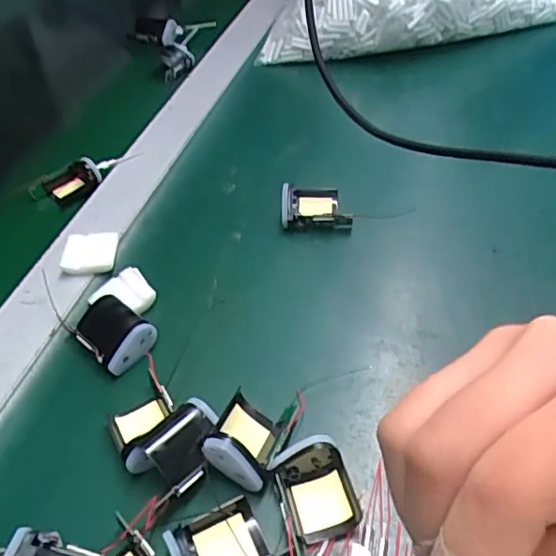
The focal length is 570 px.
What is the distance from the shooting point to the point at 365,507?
0.929 ft

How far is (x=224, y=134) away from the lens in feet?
1.684

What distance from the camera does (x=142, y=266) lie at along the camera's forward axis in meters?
0.401

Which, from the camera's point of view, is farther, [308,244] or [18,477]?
[308,244]

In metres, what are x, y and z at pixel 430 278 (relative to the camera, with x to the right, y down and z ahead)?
(0.107, 0.000, 0.400)

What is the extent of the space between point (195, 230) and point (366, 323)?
152mm

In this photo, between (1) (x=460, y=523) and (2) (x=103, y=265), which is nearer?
(1) (x=460, y=523)

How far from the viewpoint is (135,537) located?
0.872ft

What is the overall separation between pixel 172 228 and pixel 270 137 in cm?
15.7

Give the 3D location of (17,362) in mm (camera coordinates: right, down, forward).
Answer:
(-162, 53, 354)

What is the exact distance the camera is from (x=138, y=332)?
13.66 inches

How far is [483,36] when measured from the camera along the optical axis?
24.65 inches

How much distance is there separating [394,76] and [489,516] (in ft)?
1.833

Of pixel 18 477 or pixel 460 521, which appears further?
pixel 18 477

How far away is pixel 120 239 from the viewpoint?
419 millimetres

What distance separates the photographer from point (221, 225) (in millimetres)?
434

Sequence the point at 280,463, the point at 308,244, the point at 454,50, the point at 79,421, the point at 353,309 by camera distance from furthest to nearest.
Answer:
the point at 454,50 → the point at 308,244 → the point at 353,309 → the point at 79,421 → the point at 280,463

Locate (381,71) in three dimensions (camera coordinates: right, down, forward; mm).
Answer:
(110, -218, 602)

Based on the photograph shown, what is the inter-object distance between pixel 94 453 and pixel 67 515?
1.32 inches

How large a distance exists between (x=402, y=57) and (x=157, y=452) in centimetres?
50.8

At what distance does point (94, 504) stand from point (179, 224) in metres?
0.211

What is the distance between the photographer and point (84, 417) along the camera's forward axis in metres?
0.325

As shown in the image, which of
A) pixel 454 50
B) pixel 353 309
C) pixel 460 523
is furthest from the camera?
pixel 454 50
